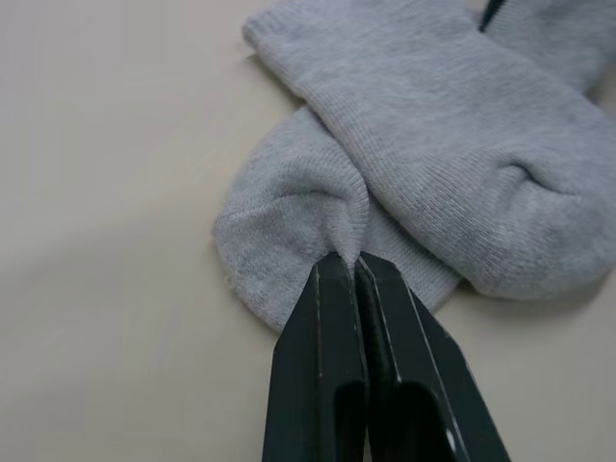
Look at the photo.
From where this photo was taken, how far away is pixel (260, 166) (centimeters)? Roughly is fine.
around 11 cm
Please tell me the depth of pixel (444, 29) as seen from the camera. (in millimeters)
around 133 mm
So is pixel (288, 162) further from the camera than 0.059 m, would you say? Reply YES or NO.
YES
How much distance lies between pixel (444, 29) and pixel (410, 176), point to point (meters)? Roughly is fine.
around 0.07 m
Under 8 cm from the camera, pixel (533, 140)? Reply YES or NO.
NO
